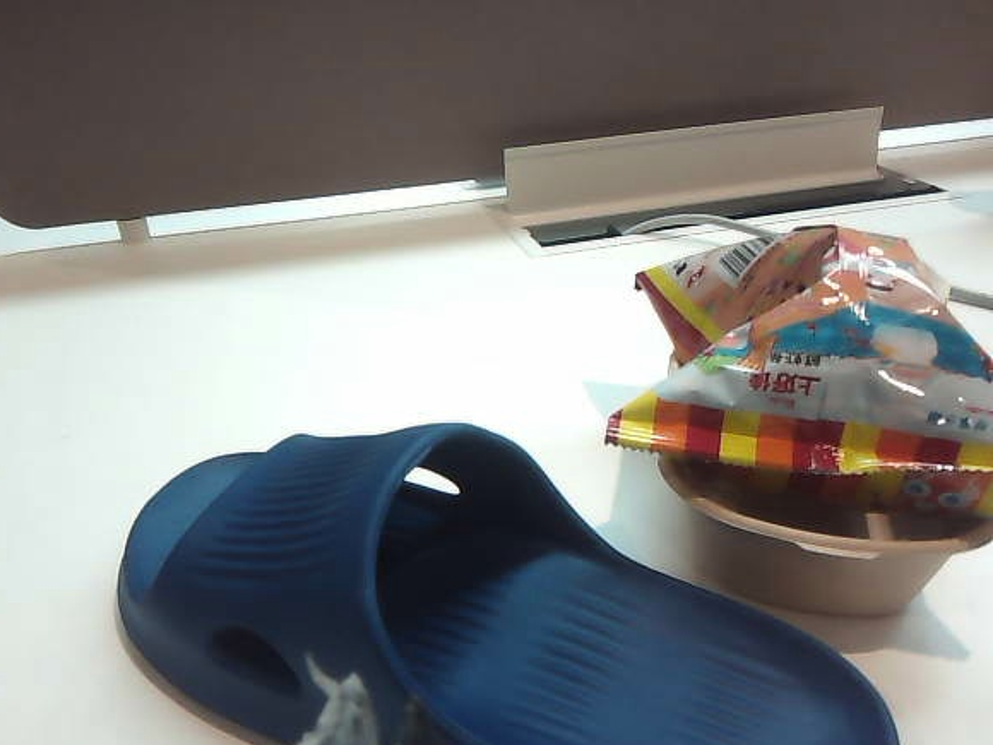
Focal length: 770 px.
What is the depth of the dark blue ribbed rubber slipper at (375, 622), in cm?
26.3
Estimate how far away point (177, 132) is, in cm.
62.1
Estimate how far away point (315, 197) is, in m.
0.68
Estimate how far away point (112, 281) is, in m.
0.60
